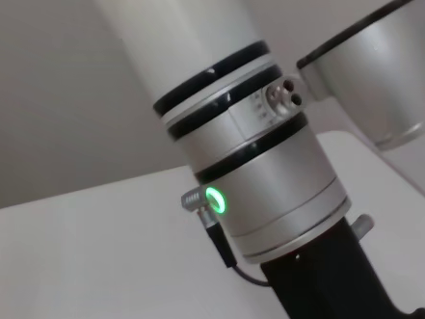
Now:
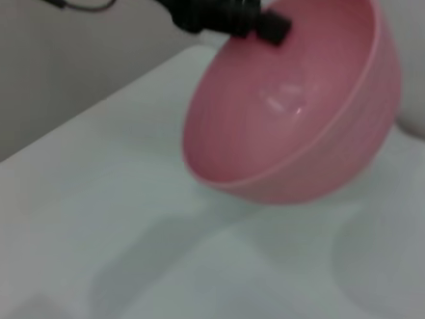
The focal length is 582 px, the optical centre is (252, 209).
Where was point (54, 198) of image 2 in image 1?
[153, 247]
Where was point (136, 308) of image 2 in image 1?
out of view
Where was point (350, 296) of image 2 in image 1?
out of view
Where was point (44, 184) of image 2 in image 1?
[148, 228]
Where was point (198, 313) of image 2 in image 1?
out of view
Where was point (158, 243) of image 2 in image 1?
out of view
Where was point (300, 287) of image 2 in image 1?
out of view
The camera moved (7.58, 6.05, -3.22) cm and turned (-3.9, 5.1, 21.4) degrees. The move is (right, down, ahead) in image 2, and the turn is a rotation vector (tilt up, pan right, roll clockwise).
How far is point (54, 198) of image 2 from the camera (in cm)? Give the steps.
In image 1: (153, 247)
Lens distortion: small
Without the rotation = (153, 247) rotated by (3.9, -5.1, -21.4) degrees = (114, 252)
Parallax in x = 114 - 54 = 60 px
Pixels from centre = 114 - 252 = -138 px
Depth = (focal length * move right - pixels from centre * move ahead) / parallax = (582 * 7.58 - (-138) * (-3.22)) / 60 = (4411.56 - 444.36) / 60 = 3967.2 / 60 = 66.1 cm
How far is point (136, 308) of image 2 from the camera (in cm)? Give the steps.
In image 1: out of view, so can't triangulate
Depth ~ 50.1 cm
